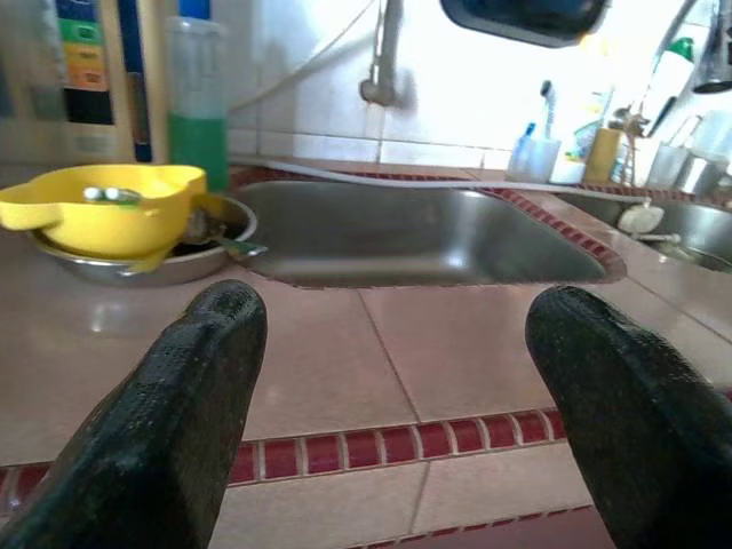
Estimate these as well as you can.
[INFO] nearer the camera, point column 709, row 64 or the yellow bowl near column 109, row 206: the yellow bowl near column 109, row 206
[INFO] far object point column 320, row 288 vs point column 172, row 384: point column 320, row 288
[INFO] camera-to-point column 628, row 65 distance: 77.9cm
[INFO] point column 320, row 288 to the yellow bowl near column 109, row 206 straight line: 15.2cm
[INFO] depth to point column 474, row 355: 30.1cm
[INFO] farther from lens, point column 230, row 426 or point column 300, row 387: point column 300, row 387
